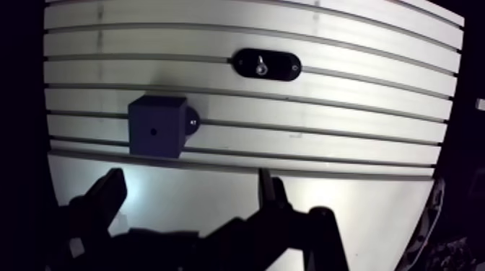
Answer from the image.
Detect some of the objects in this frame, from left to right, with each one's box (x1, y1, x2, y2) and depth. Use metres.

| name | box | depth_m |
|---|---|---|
| dark purple box | [128, 96, 187, 158] | 0.369 |
| black oval hook plate | [231, 48, 302, 81] | 0.403 |

